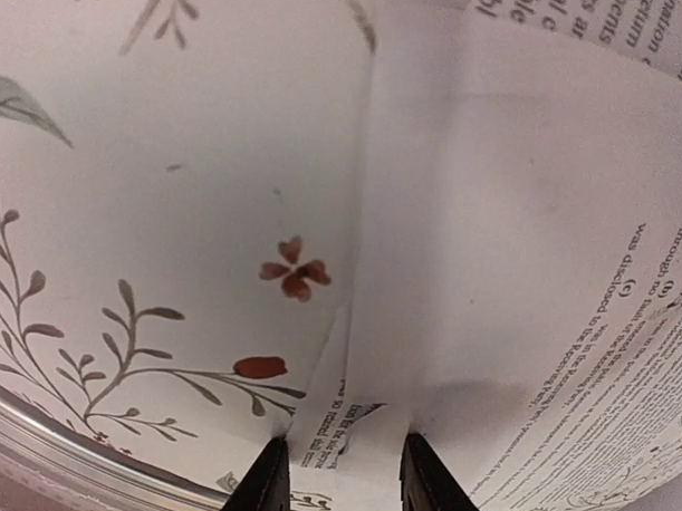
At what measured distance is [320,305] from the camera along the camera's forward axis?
0.062m

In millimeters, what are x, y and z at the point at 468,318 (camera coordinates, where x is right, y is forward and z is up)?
(23, 66, -11)

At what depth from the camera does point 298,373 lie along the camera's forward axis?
72mm

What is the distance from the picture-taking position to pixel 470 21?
37mm

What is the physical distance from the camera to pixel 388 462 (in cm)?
10.1

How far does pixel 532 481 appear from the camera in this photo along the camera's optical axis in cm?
13.0

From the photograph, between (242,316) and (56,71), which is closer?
(56,71)

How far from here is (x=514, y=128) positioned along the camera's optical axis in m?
0.045

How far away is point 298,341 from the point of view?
0.067m

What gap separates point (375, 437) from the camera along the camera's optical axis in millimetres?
91

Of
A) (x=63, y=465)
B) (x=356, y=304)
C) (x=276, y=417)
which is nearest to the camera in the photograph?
(x=356, y=304)

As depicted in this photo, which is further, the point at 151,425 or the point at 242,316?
the point at 151,425

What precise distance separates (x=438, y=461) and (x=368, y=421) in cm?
1.9

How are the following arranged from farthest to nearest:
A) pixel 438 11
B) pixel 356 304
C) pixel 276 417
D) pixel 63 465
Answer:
pixel 63 465 > pixel 276 417 > pixel 356 304 > pixel 438 11

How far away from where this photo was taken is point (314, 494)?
0.117 meters

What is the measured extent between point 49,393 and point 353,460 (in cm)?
9.0

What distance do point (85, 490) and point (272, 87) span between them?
0.198 meters

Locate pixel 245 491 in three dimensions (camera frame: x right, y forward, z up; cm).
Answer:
(-1.9, 6.6, -4.8)

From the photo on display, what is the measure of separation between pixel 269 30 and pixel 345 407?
0.074 m

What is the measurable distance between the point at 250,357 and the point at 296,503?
0.303 ft

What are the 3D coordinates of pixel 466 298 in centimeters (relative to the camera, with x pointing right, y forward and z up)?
(2.1, 6.2, -0.7)

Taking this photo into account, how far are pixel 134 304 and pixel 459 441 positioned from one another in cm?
9.0

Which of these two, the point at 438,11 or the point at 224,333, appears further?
the point at 224,333
